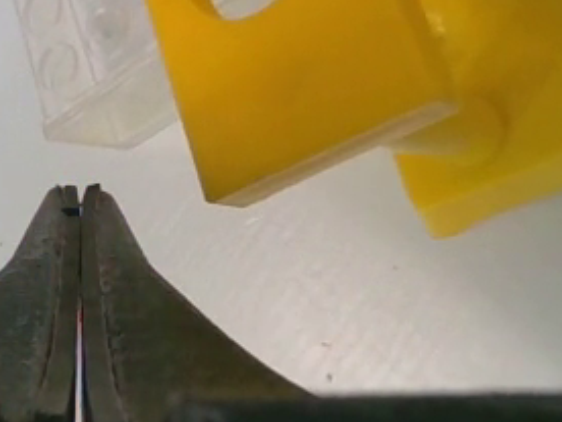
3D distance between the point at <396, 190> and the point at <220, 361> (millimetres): 139
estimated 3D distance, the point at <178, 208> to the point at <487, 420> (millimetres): 215
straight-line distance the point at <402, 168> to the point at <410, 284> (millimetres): 27
